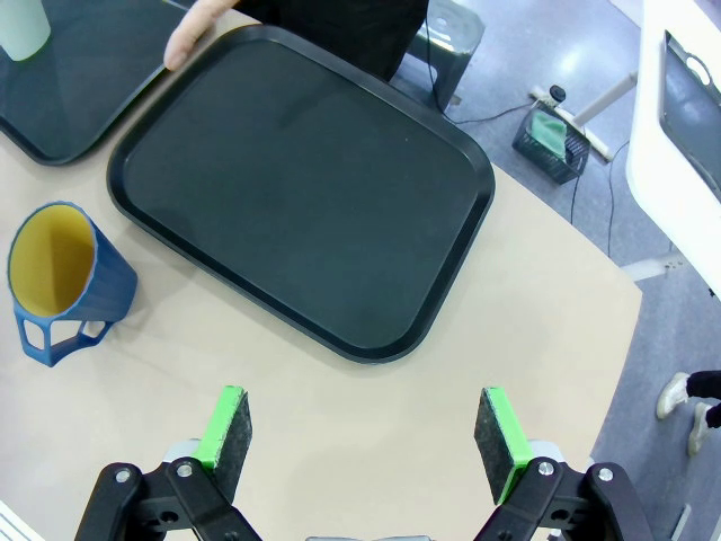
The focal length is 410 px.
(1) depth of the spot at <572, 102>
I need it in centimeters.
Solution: 164.5 centimeters
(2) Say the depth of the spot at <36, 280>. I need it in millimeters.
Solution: 233 millimeters
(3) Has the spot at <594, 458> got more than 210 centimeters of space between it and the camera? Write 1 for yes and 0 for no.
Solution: 0
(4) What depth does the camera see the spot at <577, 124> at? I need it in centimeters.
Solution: 151.4 centimeters
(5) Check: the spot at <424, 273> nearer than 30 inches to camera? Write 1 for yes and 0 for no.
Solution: 1
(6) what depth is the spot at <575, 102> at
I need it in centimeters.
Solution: 164.9 centimeters
